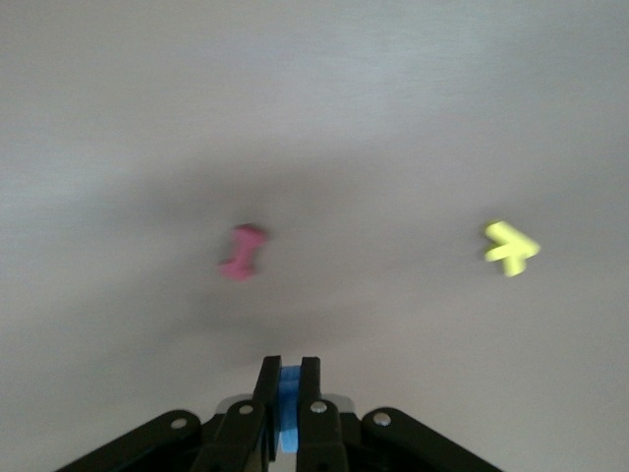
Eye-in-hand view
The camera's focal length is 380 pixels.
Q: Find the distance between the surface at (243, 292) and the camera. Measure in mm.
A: 244 millimeters
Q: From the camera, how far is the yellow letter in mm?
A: 232 millimeters
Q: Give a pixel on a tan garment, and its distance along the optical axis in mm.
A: I can't tell, because I don't see any tan garment.
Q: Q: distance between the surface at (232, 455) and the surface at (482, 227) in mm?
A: 197 millimeters
